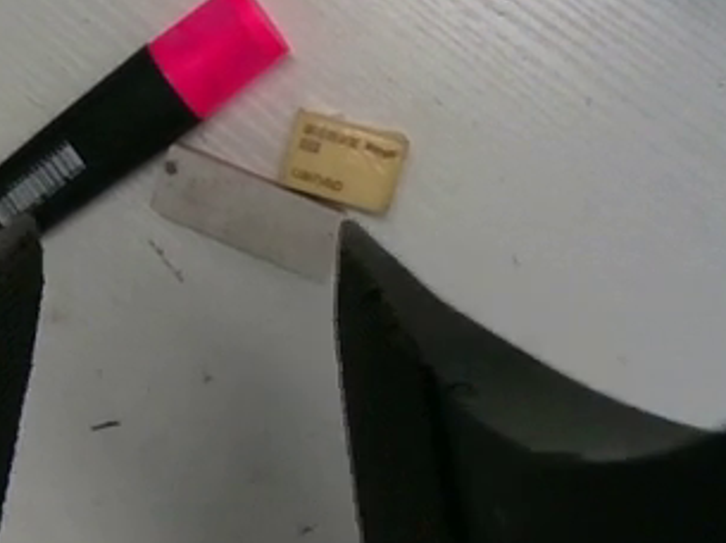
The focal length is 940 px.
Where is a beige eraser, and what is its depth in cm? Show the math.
Position in the image: (346, 163)
Edge pixels: (290, 146), (397, 176)
Span in pixels = √((397 − 290)² + (176 − 146)²) = 111 px
True span ≈ 3.1 cm
Depth = focal length × true span / span in pixels = 940 × 3.1 / 111 = 26.3 cm
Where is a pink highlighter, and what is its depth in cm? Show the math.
Position in the image: (222, 44)
Edge pixels: (98, 83), (152, 156)
Span in pixels = √((152 − 98)² + (156 − 83)²) = 91 px
True span ≈ 2.6 cm
Depth = focal length × true span / span in pixels = 940 × 2.6 / 91 = 26.9 cm
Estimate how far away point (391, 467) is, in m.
0.094
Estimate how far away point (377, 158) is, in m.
0.259
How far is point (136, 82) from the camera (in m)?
0.265
